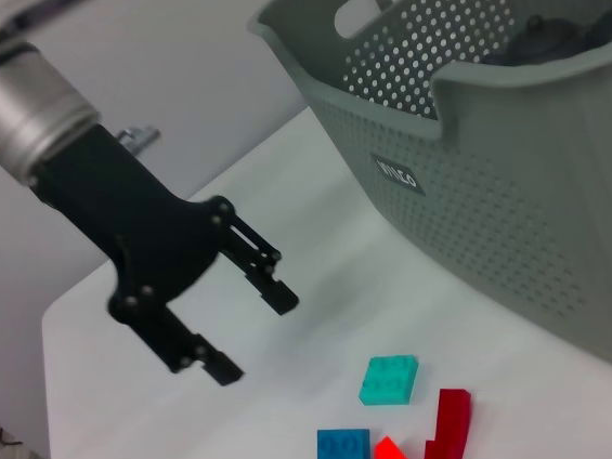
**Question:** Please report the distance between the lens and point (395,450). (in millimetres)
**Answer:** The camera is 344 mm from point (395,450).

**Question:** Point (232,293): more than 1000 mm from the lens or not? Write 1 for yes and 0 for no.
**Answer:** 0

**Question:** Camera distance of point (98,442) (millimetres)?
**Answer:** Point (98,442) sits about 544 mm away.

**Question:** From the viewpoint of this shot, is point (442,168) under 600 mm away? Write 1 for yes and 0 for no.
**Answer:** 1

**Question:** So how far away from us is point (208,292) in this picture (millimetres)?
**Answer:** Point (208,292) sits about 626 mm away.

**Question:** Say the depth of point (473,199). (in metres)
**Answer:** Depth: 0.321 m.

